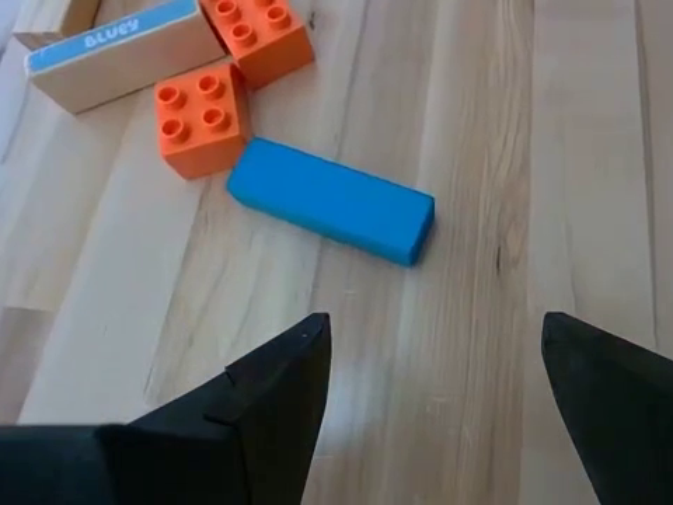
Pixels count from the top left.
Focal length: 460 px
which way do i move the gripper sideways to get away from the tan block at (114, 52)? right
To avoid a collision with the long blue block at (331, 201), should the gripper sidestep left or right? right
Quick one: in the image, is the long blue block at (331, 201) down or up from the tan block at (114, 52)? down
